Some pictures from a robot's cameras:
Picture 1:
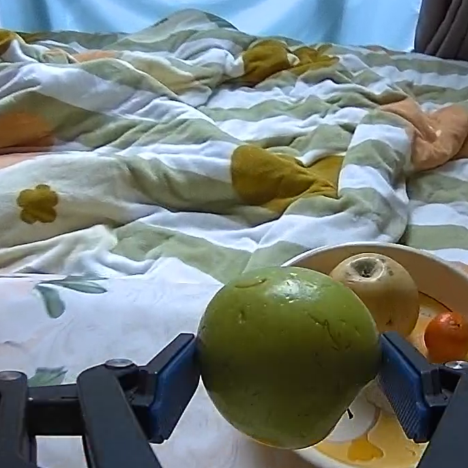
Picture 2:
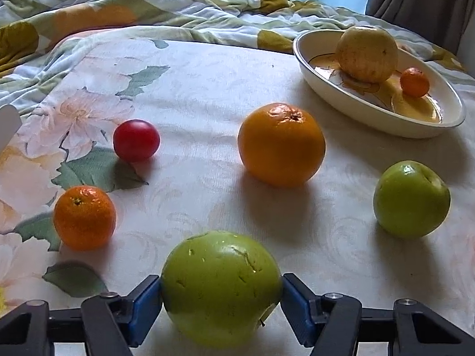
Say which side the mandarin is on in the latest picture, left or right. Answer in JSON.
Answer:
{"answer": "left"}
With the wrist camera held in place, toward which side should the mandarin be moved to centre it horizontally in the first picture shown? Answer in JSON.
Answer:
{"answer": "left"}
